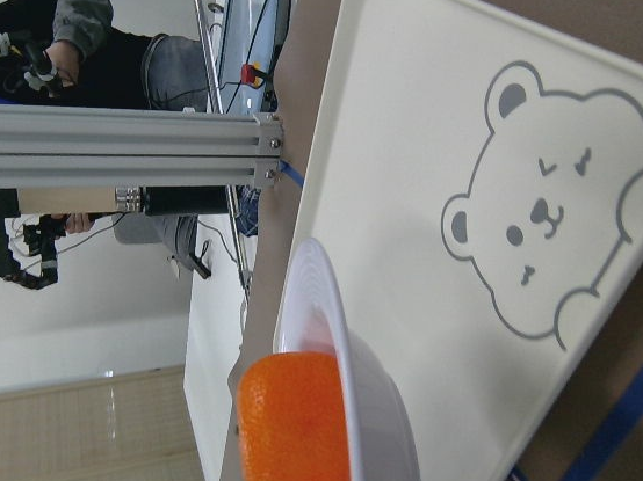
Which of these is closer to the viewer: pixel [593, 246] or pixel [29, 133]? Looking at pixel [593, 246] and pixel [29, 133], the camera sits closer to pixel [593, 246].
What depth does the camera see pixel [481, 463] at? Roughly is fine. Pixel [481, 463] appears at a camera distance of 28 cm.
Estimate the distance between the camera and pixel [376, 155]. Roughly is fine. Relative to the camera, pixel [376, 155] sits at a depth of 36 cm.
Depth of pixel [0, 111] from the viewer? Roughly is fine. Pixel [0, 111] lies at roughly 42 cm from the camera.
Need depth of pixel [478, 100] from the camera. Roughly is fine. The picture puts pixel [478, 100] at a depth of 27 cm.
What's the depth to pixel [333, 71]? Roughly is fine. The scene depth at pixel [333, 71] is 39 cm.
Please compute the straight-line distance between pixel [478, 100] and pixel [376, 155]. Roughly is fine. The distance separating pixel [478, 100] and pixel [376, 155] is roughly 10 cm.
